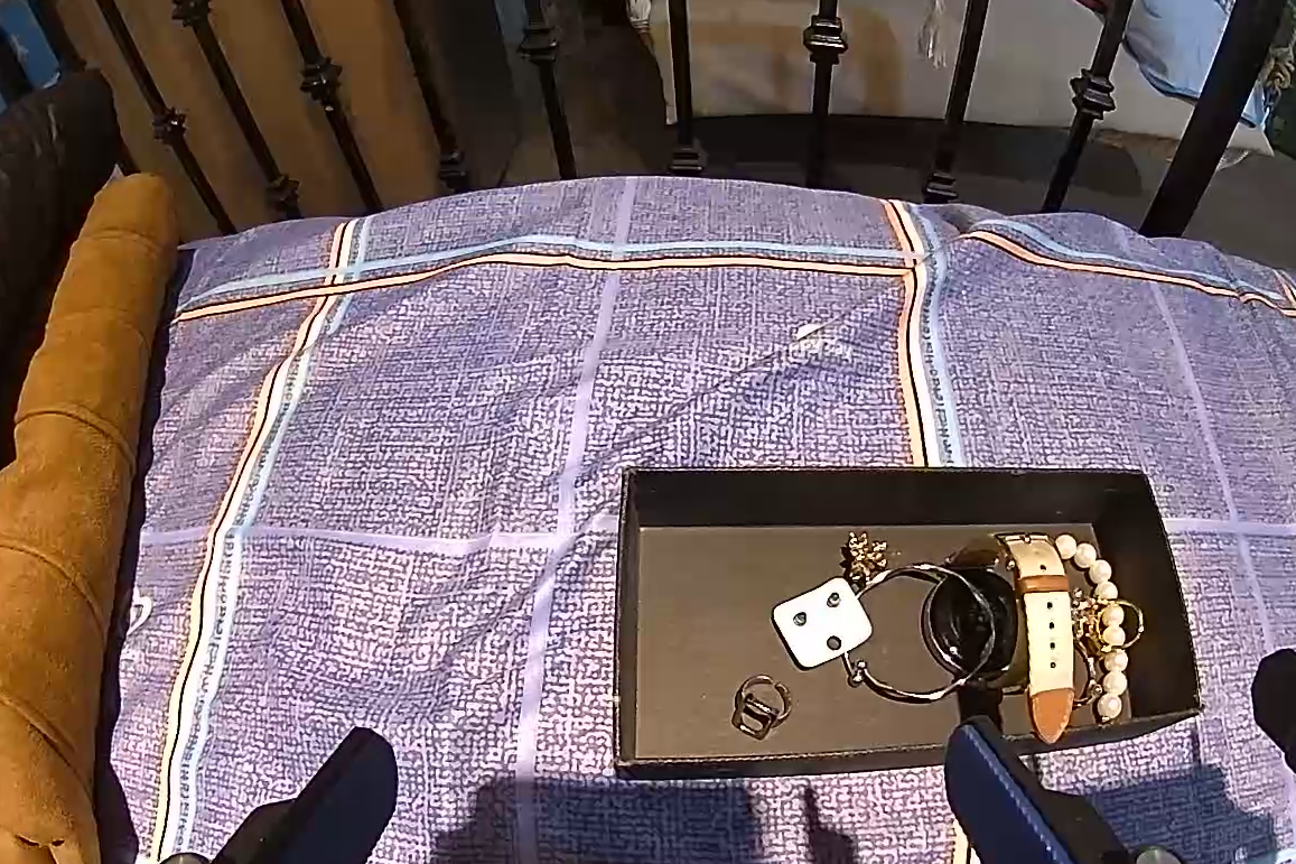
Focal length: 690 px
How wide should I open the fingers to get around the white square earring card at (822, 622)? (Unit: centimetres) Return JSON. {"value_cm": 3.2}
How long would a straight line from the purple checked bed cover at (450, 448) to the white square earring card at (822, 622) be? (Unit: centimetres) Return JSON. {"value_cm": 16.5}
Which one is less deep in the scene, the shallow black rectangular tray at (1153, 560) or the purple checked bed cover at (450, 448)? Return JSON. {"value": "shallow black rectangular tray"}
